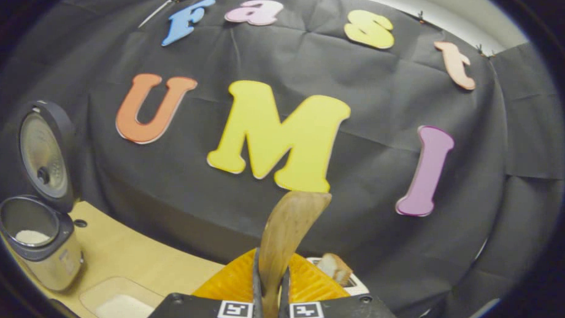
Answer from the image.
**Question:** How distant is pixel [335, 242] from pixel [272, 284]? Answer in meters. No need to be exact. Tell me briefly.
**Answer:** distance from pixel [272, 284] to pixel [335, 242] is roughly 0.47 metres

**Question:** does pixel [272, 284] sit closer to the lens than pixel [146, 151] does
Reply YES or NO.
**Answer:** YES

**Question:** Distance of pixel [408, 145] from the lens? Answer in meters. No need to be exact. Tell me briefly.
**Answer:** Along the camera's viewing axis, pixel [408, 145] is 0.50 metres out.

